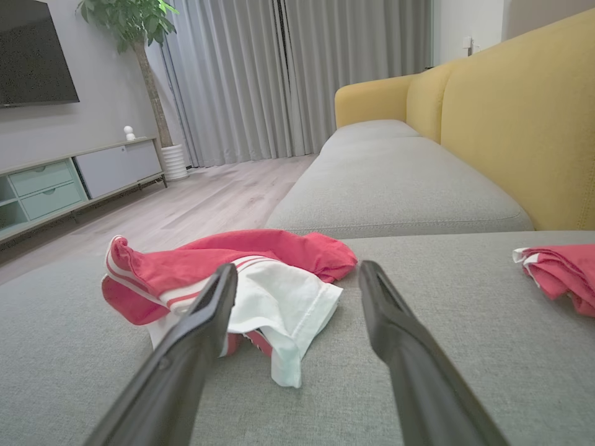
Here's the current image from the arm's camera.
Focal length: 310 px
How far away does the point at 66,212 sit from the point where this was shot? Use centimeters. around 202.3 cm
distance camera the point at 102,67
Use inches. around 112.0 in
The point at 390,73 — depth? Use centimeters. around 332.7 cm
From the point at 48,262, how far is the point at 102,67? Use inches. around 82.4 in
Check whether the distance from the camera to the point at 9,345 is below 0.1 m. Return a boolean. false
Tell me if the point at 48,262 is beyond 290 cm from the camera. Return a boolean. false
